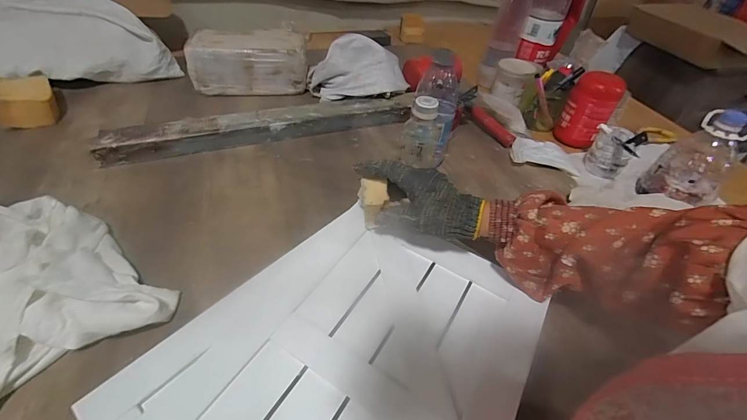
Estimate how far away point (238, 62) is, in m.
0.690
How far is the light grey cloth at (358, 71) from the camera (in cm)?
72.0
